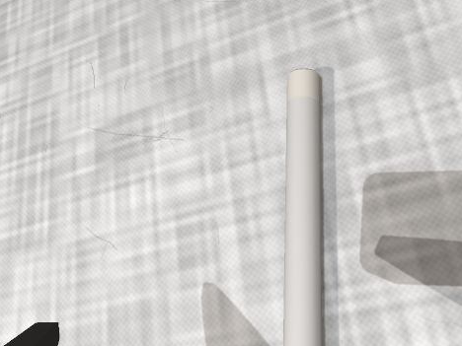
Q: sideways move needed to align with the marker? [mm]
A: Right by 12 millimetres
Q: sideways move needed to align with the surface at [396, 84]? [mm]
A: Right by 53 millimetres
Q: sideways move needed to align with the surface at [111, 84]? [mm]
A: Left by 82 millimetres
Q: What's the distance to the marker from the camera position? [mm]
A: About 209 millimetres
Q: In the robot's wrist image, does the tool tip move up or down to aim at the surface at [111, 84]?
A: Up
